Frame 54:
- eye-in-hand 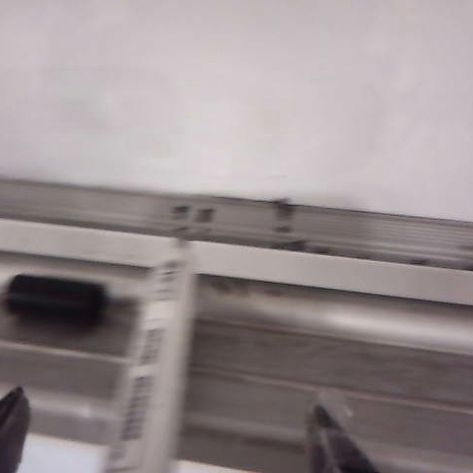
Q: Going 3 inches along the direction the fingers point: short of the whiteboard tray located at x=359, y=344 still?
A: No
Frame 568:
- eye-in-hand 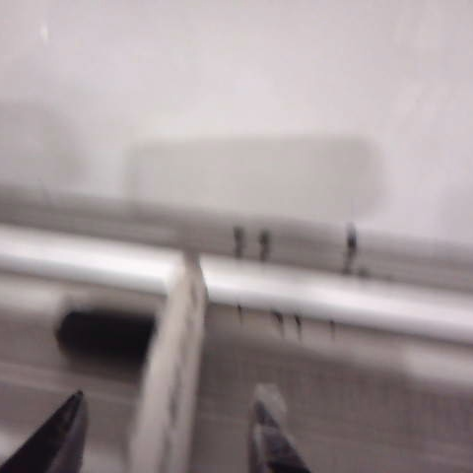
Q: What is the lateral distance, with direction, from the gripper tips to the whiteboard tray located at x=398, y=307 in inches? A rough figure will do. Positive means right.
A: 3
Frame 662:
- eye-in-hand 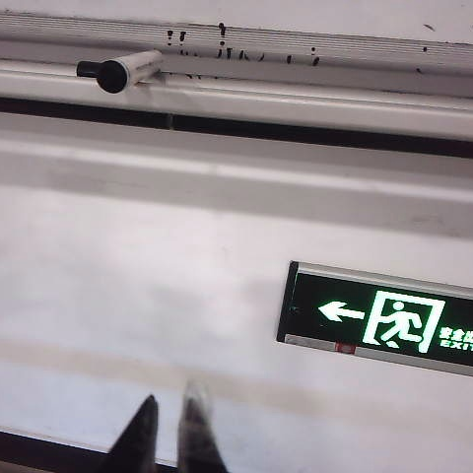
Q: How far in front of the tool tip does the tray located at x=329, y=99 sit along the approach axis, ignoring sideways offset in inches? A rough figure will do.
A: 8
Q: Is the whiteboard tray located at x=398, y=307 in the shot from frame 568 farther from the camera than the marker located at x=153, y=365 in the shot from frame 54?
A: Yes
